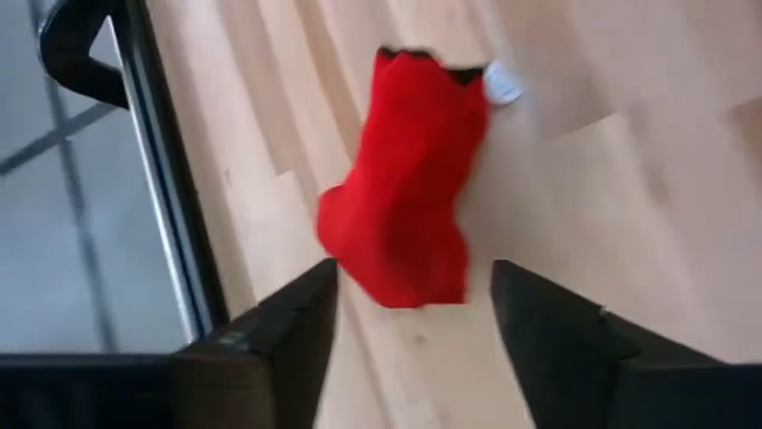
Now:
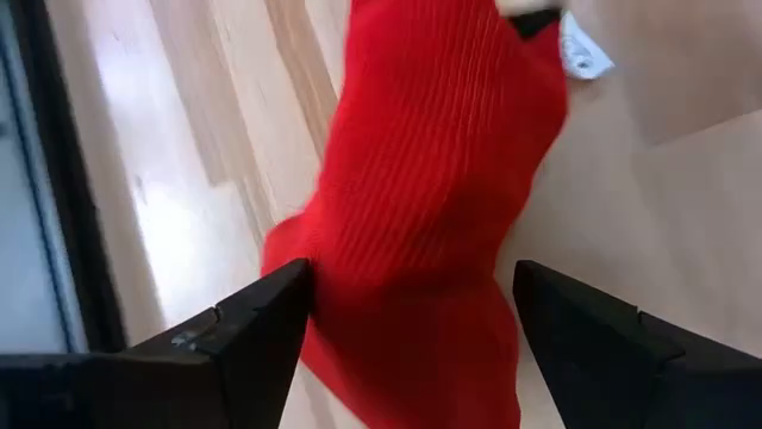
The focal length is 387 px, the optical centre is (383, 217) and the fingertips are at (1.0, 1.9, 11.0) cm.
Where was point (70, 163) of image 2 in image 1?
[182, 160]
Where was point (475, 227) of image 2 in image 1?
[435, 183]
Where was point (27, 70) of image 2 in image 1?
[154, 100]
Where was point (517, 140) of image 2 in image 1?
[457, 138]
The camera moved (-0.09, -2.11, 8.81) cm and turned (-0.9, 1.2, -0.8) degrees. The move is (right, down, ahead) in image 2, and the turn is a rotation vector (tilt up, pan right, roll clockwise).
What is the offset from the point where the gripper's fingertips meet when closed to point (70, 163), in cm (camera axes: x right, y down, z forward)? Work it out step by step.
In image 1: (182, 160)
Lens distortion: small
Without the rotation = (182, 160) rotated by (0.9, -1.2, 0.8) degrees = (172, 150)
Shift in x = 172 − 70 = 102 px
Pixels from centre = 172 − 383 = -211 px
Depth = (focal length × move right − pixels from centre × move ahead) / shift = (387 × (-0.09) − (-211) × 8.81) / 102 = (-34.83 − (-1858.91)) / 102 = 1824.08 / 102 = 17.9 cm
Right of the camera ≈ -14.7 cm
Down from the camera ≈ -2.5 cm
From the fingertips = (right, down, depth) − fingertips = (-14.7, -2.5, 17.9) − (1.0, 1.9, 11.0) = (-15.7, -4.4, 6.9) cm
Would closing now pinch that exact spot? no
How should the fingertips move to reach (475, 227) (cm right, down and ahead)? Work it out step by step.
In image 1: (435, 183)
Lens distortion: small
Without the rotation = (435, 183) rotated by (0.9, -1.2, 0.8) degrees = (427, 178)
Shift in y = 178 − 227 = -49 px
Pixels from centre = 178 − 217 = -39 px
Depth = (focal length × move down − pixels from centre × move ahead) / shift = (387 × (-2.11) − (-39) × 8.81) / (-49) = (-816.57 − (-343.59)) / (-49) = -472.98 / (-49) = 9.7 cm
Right of the camera = (x − centre x) × depth / focal length = (475 − 383) × 9.7 / 387 = 2.3 cm
Down from the camera = (y − centre y) × depth / focal length = (227 − 217) × 9.7 / 387 = 0.3 cm
From the fingertips = (right, down, depth) − fingertips = (2.3, 0.3, 9.7) − (1.0, 1.9, 11.0) = (1.3, -1.6, -1.3) cm
Would closing now pinch that exact spot? no
